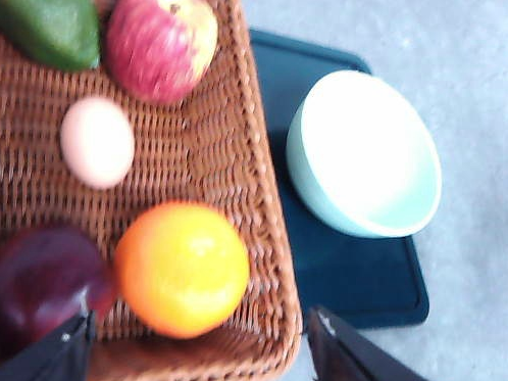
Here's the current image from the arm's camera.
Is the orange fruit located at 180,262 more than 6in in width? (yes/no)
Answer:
no
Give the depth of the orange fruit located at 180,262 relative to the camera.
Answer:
9.6in, roughly.
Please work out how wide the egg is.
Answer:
Just about 1.7in.
